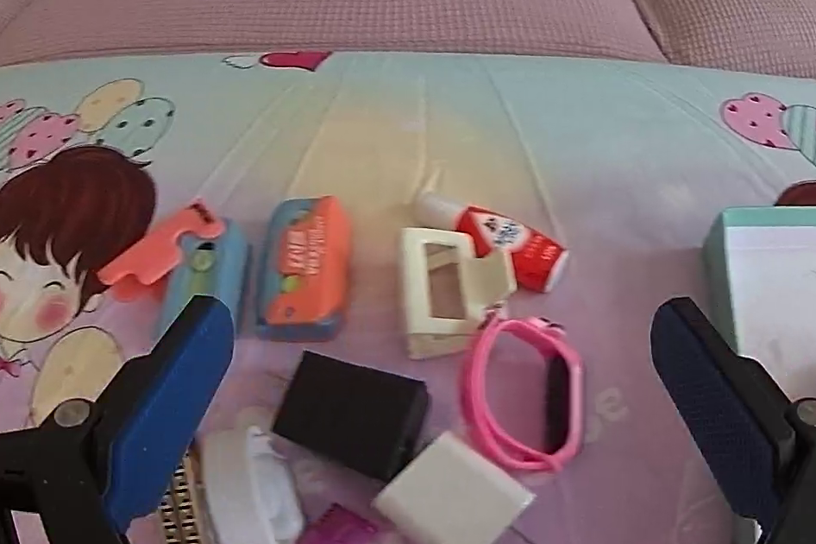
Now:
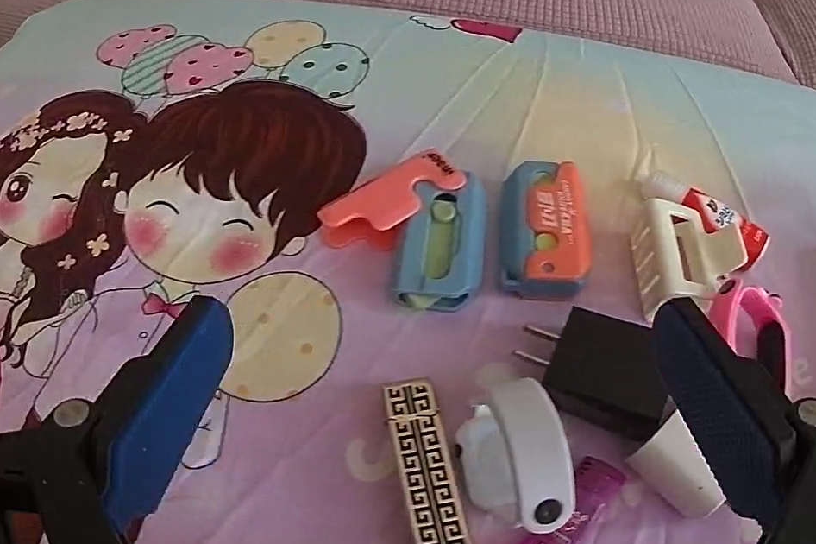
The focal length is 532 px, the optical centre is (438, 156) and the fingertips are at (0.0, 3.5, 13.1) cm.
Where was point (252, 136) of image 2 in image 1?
[67, 202]
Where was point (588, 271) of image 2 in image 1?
[340, 310]
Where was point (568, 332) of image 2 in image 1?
[299, 378]
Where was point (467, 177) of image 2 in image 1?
[227, 224]
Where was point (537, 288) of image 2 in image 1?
[286, 332]
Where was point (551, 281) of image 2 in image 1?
[292, 324]
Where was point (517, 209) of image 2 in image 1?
[270, 252]
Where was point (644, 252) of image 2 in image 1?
[402, 285]
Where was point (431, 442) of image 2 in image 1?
[181, 483]
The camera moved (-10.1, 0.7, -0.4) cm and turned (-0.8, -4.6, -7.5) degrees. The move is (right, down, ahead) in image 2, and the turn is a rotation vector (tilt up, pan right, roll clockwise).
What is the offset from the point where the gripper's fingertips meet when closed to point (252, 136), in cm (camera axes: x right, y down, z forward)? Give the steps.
In image 1: (67, 202)
Lens distortion: too large to triangulate
Depth by eye ≈ 29.0 cm
Right of the camera ≈ -10.6 cm
Down from the camera ≈ -1.1 cm
From the fingertips = (right, down, depth) − fingertips = (-10.6, -1.1, 29.0) − (0.0, 3.5, 13.1) = (-10.6, -4.6, 15.9) cm
Between the fingers? no
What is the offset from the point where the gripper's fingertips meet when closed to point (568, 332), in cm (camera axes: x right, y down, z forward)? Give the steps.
In image 1: (299, 378)
Lens distortion: too large to triangulate
Depth by eye ≈ 19.6 cm
Right of the camera ≈ 5.1 cm
Down from the camera ≈ 6.9 cm
From the fingertips = (right, down, depth) − fingertips = (5.1, 6.9, 19.6) − (0.0, 3.5, 13.1) = (5.1, 3.4, 6.5) cm
Between the fingers? no
